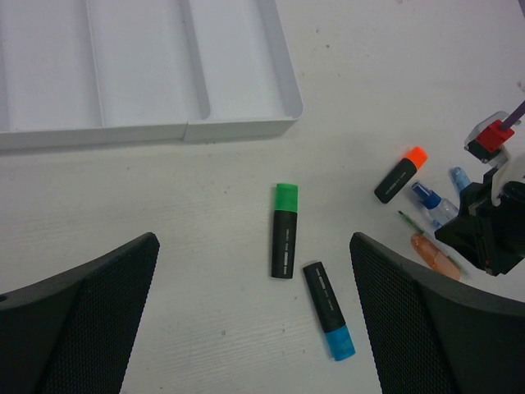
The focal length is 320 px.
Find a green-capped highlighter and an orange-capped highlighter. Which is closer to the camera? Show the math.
Green-capped highlighter: at (287, 193), depth ≈ 36.0 cm
Orange-capped highlighter: at (414, 159), depth ≈ 44.3 cm
Depths: 36.0 < 44.3
Answer: green-capped highlighter
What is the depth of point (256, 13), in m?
0.42
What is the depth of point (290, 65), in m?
0.38
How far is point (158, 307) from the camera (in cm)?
30.2
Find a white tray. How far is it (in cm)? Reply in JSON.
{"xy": [97, 71], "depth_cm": 31.7}
